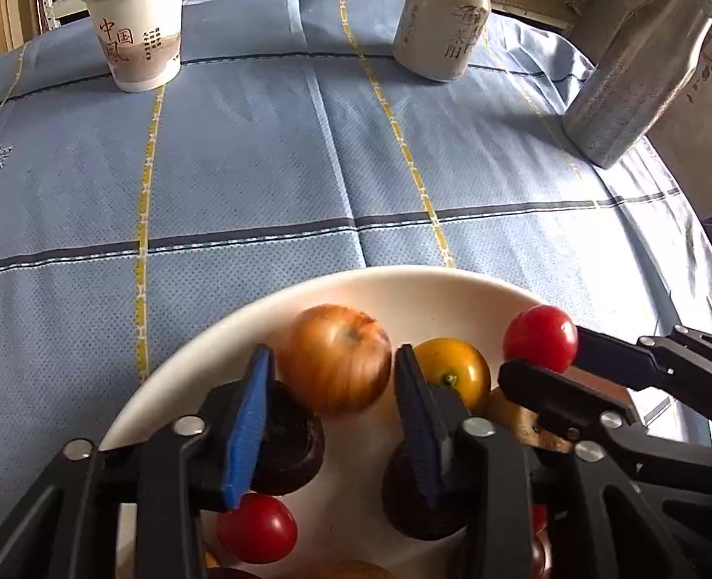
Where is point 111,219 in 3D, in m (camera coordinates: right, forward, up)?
(-0.129, 0.168, 0.036)

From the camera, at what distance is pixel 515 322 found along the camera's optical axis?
14.1cm

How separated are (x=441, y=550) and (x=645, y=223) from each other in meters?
0.313

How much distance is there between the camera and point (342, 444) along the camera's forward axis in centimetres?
14.2

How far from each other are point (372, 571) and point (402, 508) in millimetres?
26

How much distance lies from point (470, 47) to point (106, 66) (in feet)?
0.959

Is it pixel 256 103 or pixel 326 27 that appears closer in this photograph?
pixel 256 103

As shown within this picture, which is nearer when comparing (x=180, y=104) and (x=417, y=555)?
(x=417, y=555)

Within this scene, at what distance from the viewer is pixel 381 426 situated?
14.8 centimetres

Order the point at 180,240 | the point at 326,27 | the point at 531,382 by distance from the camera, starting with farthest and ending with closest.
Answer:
the point at 326,27, the point at 180,240, the point at 531,382

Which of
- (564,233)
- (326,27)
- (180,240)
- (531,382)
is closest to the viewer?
(531,382)

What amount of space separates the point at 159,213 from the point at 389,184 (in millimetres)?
130

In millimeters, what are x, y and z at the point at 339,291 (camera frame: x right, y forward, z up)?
(-6, 140, -1)

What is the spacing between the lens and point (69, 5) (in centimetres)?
59.1

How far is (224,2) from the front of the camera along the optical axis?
0.258 meters

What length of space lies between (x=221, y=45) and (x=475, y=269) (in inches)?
10.10

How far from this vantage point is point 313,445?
0.122 metres

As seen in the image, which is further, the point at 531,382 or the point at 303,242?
the point at 303,242

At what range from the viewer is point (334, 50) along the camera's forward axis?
0.266 m

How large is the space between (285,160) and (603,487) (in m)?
0.209

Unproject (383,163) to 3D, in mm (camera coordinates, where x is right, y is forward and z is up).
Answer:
(17, 220, 76)

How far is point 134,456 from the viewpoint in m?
0.071

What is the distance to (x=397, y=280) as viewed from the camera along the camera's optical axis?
0.147 m
